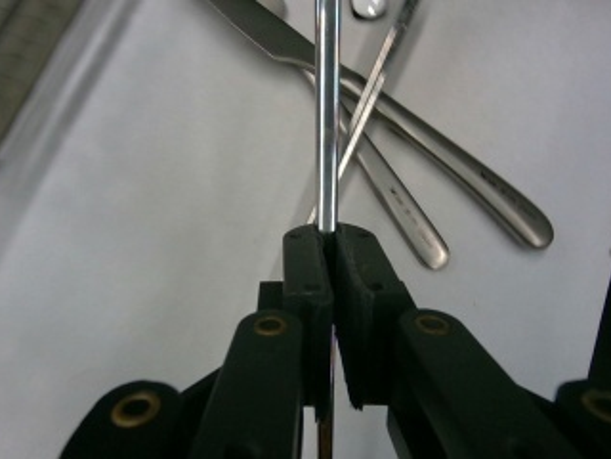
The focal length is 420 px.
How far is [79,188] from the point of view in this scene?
17.5 centimetres

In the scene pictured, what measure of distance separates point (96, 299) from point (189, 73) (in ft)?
0.354

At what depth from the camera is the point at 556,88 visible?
0.638 ft

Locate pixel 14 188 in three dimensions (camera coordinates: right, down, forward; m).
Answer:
(-0.126, -0.018, 0.174)

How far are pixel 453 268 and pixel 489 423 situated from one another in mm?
129

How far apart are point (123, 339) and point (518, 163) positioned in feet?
0.602

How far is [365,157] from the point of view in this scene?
0.596 ft

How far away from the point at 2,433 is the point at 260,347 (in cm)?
15.1

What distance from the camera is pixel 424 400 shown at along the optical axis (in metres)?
0.061

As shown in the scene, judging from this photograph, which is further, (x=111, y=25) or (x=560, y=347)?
(x=111, y=25)

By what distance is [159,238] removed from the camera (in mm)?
172

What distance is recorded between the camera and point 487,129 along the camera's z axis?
0.188 metres

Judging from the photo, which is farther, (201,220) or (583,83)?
(583,83)

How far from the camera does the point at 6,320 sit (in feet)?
0.532

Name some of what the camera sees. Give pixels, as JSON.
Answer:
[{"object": "chopstick", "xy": [325, 115]}]

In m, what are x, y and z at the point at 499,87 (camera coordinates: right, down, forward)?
(0.089, -0.066, 0.193)

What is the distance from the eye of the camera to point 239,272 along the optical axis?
0.170 metres
